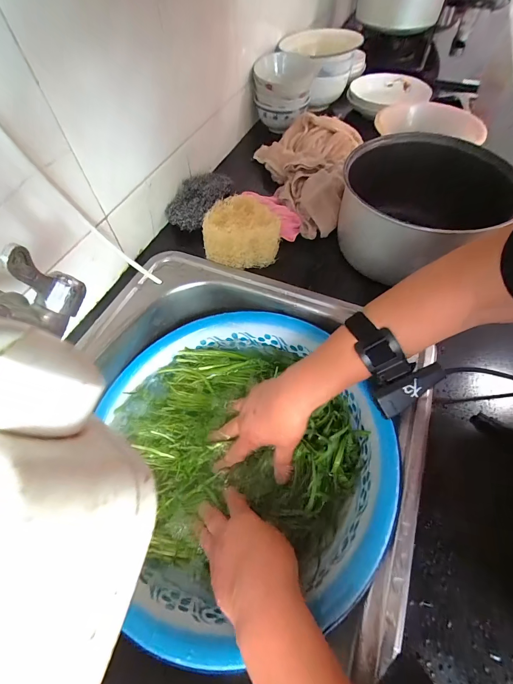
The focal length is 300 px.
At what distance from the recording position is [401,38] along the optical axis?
77.0 centimetres

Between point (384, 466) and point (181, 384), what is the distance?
279mm

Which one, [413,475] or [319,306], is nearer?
[413,475]

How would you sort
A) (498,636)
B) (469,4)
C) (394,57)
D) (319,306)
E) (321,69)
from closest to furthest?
1. (498,636)
2. (319,306)
3. (321,69)
4. (394,57)
5. (469,4)

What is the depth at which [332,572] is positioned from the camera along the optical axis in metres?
0.275

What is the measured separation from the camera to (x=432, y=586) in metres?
0.245

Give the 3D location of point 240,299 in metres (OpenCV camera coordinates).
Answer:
(-0.024, -0.063, 0.443)

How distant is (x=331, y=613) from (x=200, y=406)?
267 millimetres

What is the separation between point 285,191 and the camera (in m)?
0.462

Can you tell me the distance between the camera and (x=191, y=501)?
351mm

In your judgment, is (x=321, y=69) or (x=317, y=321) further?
(x=321, y=69)

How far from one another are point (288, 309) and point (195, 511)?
0.278 metres

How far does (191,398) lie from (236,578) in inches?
9.29

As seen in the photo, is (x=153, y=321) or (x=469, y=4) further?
(x=469, y=4)

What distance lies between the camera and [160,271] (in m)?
0.432

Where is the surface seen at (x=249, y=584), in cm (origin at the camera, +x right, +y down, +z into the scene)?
(-0.5, 18.4, 22.5)

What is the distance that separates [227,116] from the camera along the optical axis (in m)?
0.577

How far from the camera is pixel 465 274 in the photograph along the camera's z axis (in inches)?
9.75

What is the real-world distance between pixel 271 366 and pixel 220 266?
0.162m

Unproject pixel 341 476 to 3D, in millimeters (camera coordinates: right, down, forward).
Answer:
(97, 154, 340)

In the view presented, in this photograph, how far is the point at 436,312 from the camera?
0.269 meters

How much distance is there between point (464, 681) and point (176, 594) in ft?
0.814

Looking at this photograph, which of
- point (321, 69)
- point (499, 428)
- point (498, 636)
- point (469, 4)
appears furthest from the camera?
point (469, 4)
